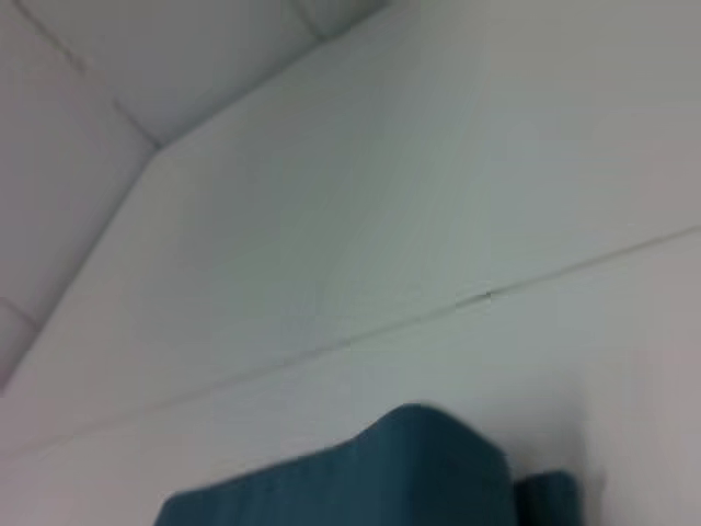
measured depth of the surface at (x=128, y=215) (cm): 101.1
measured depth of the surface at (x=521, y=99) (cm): 50.9
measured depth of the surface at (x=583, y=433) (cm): 29.3
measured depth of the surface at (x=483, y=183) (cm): 46.8
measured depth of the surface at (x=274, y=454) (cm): 41.9
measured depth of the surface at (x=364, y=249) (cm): 51.2
